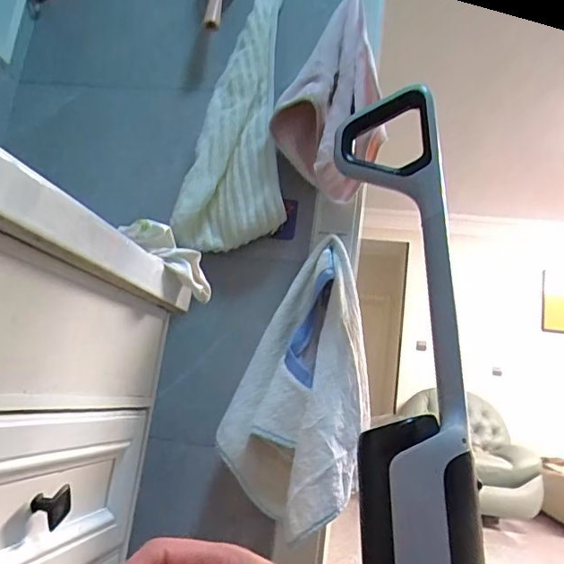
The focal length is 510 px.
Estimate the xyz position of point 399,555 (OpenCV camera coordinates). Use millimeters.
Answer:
(118, 275, 503)

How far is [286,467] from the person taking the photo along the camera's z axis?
2.371 feet

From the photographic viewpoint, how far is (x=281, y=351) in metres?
0.72

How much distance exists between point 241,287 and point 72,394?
1.310 feet

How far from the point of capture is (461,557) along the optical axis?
49.8 cm

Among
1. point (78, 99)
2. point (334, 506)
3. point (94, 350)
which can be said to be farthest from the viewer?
point (78, 99)

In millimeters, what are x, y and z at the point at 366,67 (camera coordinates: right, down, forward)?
(131, -330, 801)

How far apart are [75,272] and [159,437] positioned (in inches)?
16.14

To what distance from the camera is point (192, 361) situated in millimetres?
818

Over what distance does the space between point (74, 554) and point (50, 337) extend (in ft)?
0.71

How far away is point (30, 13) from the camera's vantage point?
32.08 inches

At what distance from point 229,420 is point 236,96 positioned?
0.51 meters

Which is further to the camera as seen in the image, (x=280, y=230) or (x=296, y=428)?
(x=280, y=230)

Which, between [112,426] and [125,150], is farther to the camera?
[125,150]

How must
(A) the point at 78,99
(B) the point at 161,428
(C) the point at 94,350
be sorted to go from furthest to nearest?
(A) the point at 78,99 > (B) the point at 161,428 > (C) the point at 94,350

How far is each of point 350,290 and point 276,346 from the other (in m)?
0.14

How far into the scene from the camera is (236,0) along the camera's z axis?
890 millimetres

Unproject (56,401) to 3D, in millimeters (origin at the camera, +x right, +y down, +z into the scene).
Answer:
(-186, 99, 425)

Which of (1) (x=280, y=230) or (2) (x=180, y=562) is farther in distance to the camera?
(1) (x=280, y=230)

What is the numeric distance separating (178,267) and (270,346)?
0.21m

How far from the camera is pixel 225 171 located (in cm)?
81.1

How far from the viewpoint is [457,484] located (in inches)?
20.51

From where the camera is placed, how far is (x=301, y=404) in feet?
2.24
